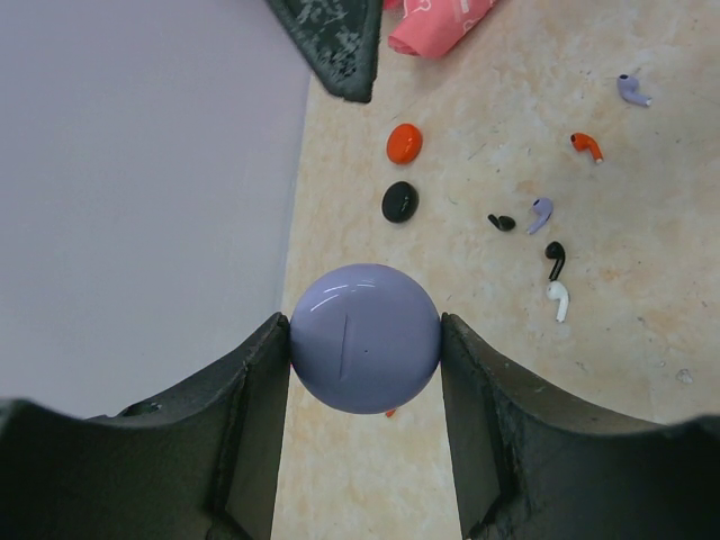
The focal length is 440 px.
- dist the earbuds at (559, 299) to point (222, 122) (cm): 56.7
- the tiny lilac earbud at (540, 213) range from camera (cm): 37.6
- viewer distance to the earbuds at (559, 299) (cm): 35.1
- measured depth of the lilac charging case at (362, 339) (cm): 12.9
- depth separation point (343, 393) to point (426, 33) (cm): 33.6
